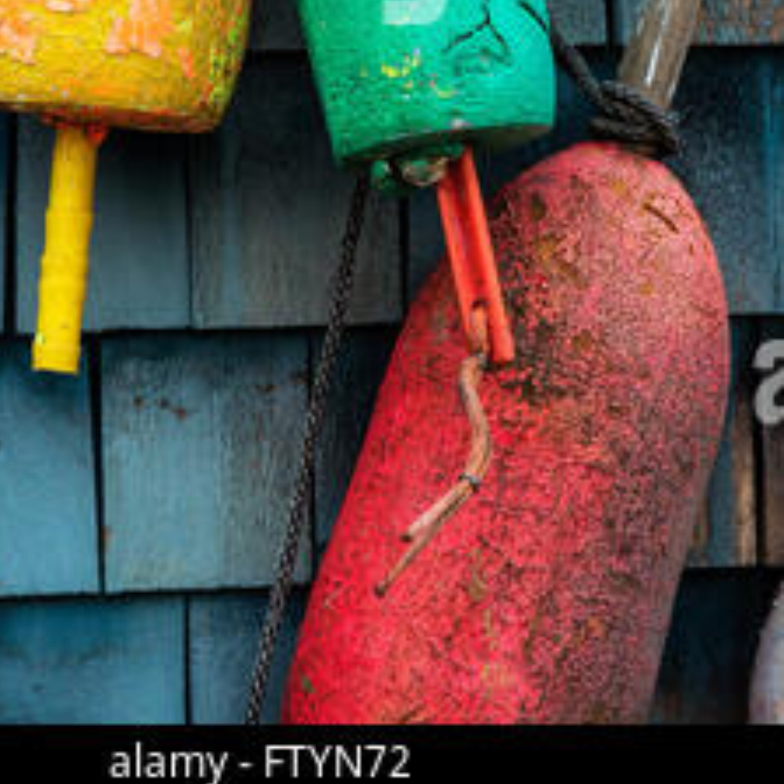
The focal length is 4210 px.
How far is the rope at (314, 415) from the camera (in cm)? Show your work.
Edge pixels: (365, 171), (252, 723)
Real span ≈ 25.1 cm
Apparent span = √((365 − 252)² + (723 − 171)²) = 563 px
Distance = focal length × real span ÷ apparent span = 4210 × 25.1 ÷ 563 = 187.7 cm
